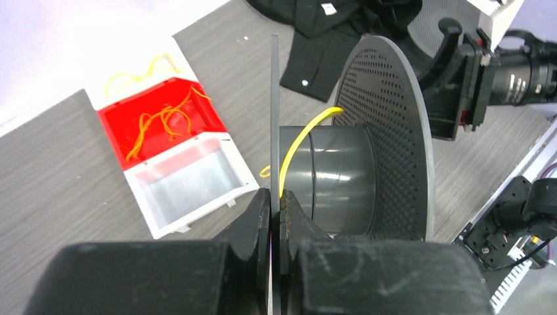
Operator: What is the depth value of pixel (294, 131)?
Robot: 16.3 cm
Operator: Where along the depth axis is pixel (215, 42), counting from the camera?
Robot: 62.4 cm
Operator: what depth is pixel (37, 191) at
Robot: 49.8 cm
